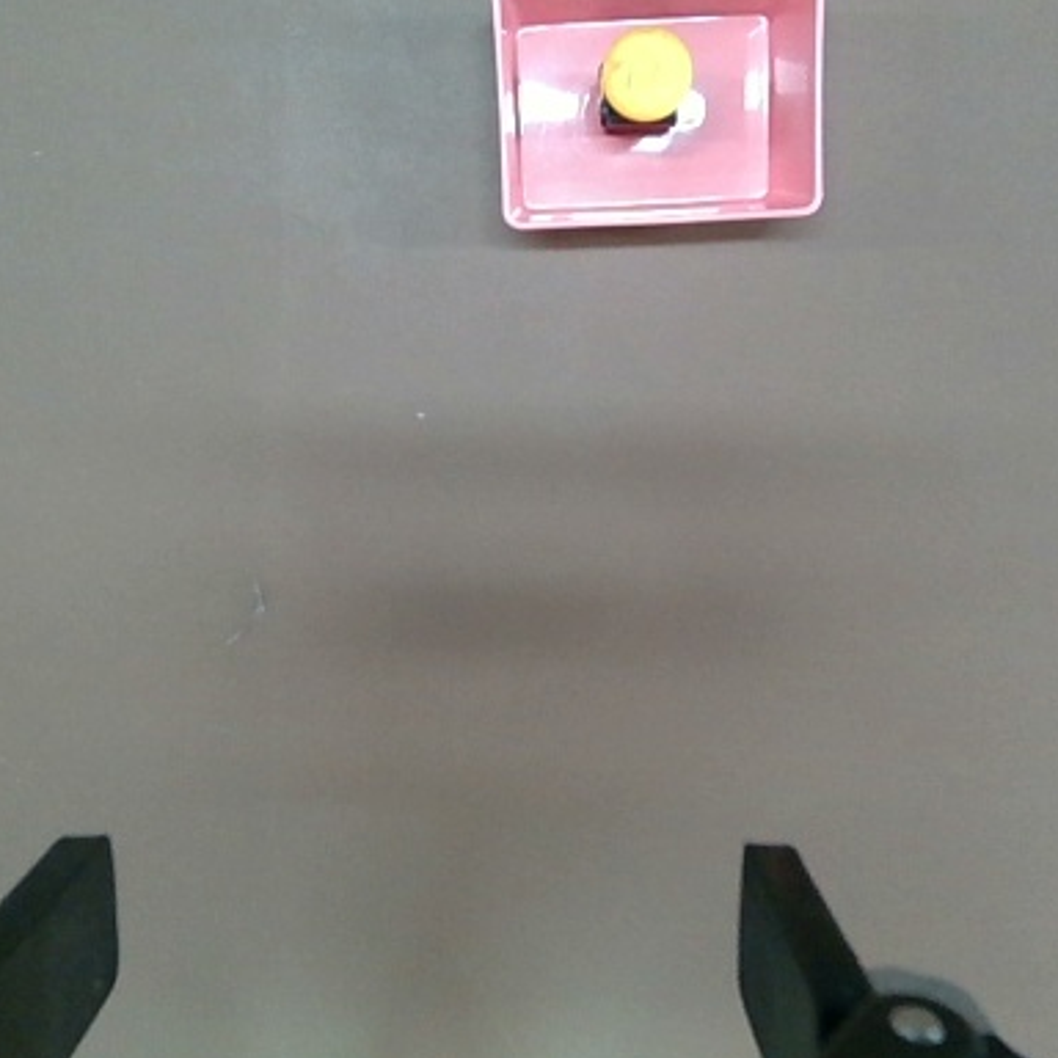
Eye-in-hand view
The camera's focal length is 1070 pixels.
the yellow cap seen at <646, 78> real width: 37mm
camera range to the yellow cap seen at <646, 78>: 457mm
